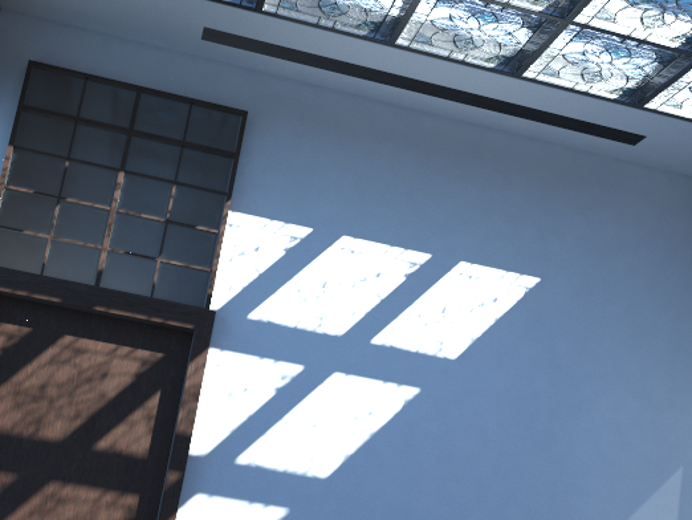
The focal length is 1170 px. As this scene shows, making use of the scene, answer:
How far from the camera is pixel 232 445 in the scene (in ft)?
22.6

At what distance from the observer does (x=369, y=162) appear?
7.46 m

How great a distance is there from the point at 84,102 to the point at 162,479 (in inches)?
90.2

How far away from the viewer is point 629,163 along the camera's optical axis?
784 cm

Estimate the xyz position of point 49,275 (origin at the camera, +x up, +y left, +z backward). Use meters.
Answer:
(-0.09, 1.71, -6.85)

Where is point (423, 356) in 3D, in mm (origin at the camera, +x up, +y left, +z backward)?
(-597, -481, -7253)

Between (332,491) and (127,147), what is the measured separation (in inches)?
93.9

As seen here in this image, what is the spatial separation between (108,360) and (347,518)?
1.70 m

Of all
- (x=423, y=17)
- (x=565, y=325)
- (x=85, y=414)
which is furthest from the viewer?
(x=565, y=325)

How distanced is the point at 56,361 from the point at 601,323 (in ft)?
11.2

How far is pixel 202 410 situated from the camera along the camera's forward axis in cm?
690

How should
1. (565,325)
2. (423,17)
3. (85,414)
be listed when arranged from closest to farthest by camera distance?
1. (423,17)
2. (85,414)
3. (565,325)

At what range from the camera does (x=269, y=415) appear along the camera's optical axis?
6.98 m

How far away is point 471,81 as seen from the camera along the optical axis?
704 centimetres

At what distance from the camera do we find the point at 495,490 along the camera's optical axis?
7.16 m

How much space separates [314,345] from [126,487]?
54.5 inches

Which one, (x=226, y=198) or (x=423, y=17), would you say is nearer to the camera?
(x=423, y=17)

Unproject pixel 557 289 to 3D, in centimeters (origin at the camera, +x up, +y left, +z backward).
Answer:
(-19, -136, -753)

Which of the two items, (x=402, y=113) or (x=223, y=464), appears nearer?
(x=223, y=464)

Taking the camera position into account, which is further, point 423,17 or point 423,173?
point 423,173

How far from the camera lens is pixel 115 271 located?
273 inches

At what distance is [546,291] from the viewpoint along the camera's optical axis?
24.6 feet

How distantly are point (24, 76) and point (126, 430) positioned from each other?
2.21m
